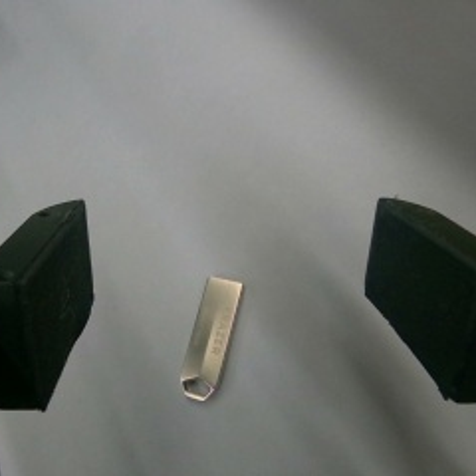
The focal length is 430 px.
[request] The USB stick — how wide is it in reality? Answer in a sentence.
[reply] The width of the USB stick is 0.012 meters.
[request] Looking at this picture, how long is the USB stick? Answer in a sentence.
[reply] From one end to the other, the USB stick is roughly 0.038 meters.
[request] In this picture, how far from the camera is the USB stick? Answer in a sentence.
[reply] Looking through the camera, the USB stick is about 0.138 meters away.
